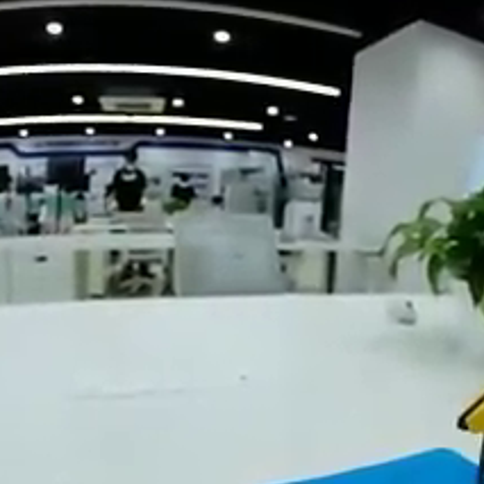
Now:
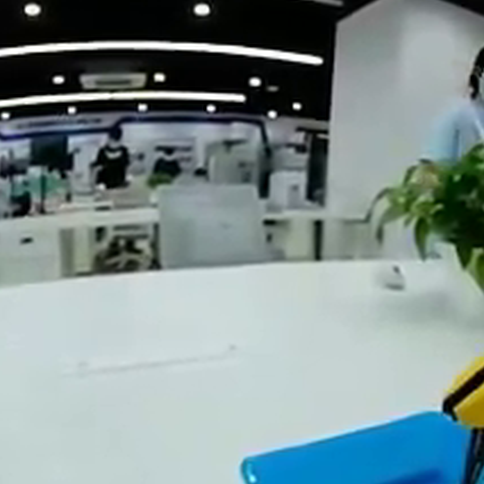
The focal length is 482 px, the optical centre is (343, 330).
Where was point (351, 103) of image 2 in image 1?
[367, 135]
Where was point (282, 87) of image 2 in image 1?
[300, 117]
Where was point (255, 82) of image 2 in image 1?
[273, 111]
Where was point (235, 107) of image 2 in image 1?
[252, 136]
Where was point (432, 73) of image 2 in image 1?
[448, 108]
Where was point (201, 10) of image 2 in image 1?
[220, 37]
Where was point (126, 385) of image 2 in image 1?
[137, 410]
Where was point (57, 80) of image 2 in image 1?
[77, 100]
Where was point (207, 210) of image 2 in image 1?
[222, 238]
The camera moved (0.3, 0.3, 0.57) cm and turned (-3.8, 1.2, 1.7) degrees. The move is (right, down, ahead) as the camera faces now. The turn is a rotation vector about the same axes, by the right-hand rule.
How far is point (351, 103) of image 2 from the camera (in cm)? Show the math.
Match in image 1: (367, 135)
Lens distortion: too large to triangulate
Depth ~ 349.4 cm
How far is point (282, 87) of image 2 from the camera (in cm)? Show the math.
Match in image 1: (300, 117)
Lens distortion: too large to triangulate
Depth ~ 483.5 cm
